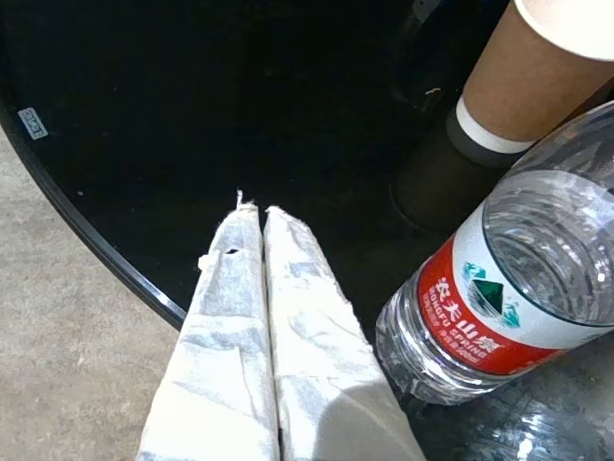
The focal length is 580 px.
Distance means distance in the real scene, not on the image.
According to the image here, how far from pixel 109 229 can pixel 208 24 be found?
19.0cm

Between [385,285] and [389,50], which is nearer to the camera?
[385,285]

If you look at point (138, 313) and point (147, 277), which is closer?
point (147, 277)

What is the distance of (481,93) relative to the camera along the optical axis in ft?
1.283

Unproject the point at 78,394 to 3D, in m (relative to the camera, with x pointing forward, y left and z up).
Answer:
(0.659, 0.279, -0.201)

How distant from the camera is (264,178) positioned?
0.360 m

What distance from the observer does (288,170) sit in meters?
0.369

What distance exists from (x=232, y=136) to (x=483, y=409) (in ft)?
0.704

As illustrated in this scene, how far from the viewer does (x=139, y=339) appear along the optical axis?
71.4 centimetres

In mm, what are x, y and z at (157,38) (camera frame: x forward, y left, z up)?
(399, 106, 135)

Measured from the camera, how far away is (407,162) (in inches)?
15.67

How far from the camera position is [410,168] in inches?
15.57

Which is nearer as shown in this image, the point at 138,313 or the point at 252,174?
the point at 252,174

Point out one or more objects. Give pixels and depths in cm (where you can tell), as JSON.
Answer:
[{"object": "paper cup", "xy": [542, 51], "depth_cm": 34.2}, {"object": "water bottle", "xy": [534, 274]}]

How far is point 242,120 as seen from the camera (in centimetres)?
38.0

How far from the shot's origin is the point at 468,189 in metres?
0.398

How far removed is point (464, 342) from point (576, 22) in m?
0.226

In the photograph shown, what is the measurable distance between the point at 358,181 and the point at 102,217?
0.163m
